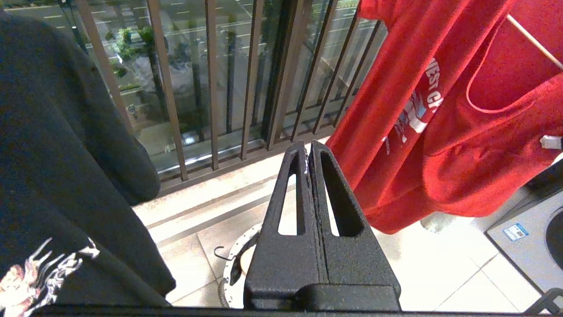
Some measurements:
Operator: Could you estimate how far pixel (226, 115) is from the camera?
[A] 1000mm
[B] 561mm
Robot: [A] 1000mm
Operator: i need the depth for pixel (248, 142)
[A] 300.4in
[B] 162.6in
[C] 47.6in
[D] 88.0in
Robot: [C] 47.6in
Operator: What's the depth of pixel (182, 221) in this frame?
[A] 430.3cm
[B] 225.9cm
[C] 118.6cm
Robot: [C] 118.6cm
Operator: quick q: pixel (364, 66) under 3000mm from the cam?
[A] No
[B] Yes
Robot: [B] Yes
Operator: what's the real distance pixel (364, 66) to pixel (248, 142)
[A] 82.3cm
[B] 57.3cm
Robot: [B] 57.3cm
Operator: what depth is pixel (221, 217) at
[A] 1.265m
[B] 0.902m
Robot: [A] 1.265m
